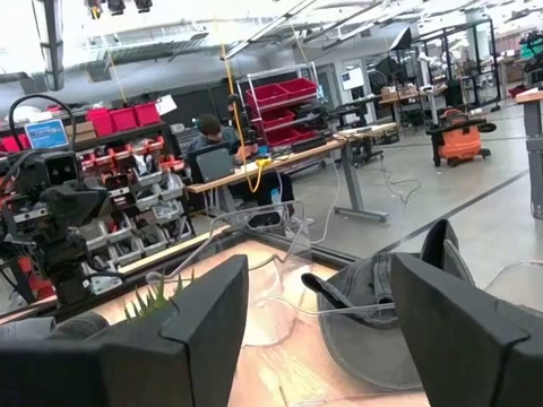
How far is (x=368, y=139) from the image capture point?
321.9 cm

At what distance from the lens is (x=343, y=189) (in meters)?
4.144

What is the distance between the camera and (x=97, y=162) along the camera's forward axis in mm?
2183

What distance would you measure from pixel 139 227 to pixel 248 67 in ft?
12.833

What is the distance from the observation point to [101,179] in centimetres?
221.2

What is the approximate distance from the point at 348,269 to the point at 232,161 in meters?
2.156

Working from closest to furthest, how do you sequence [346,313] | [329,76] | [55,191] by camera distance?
[346,313] < [55,191] < [329,76]

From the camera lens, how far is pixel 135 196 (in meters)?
2.305

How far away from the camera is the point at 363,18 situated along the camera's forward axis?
5.462m

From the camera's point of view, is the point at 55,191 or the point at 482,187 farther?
the point at 482,187

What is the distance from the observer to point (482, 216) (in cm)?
267.6

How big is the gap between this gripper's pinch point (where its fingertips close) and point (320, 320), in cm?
31.0

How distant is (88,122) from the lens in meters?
2.169

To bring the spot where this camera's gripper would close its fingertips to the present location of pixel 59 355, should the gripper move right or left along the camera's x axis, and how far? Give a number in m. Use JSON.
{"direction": "left", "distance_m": 0.035}

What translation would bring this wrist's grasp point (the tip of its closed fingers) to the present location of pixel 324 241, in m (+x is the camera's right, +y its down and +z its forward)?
(0.429, 0.298, 2.922)

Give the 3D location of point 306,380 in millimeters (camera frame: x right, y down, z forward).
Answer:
(35, 176, 357)

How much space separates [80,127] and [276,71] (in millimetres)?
3992

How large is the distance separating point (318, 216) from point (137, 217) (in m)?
1.801

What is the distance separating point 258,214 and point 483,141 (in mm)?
4910

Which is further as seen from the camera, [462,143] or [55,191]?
[462,143]

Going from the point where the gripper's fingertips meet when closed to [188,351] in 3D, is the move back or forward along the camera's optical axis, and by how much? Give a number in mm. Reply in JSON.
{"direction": "back", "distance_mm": 50}

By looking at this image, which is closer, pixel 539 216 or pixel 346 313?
pixel 346 313

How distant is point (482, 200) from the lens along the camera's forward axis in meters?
2.948

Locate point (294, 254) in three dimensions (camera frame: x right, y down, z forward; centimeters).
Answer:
(3.9, 8.5, 60.0)

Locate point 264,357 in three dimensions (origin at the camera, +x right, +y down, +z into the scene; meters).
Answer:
(-0.008, 0.175, 0.411)

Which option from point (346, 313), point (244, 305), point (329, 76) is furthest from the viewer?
point (329, 76)

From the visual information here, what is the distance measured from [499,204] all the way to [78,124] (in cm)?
303.0
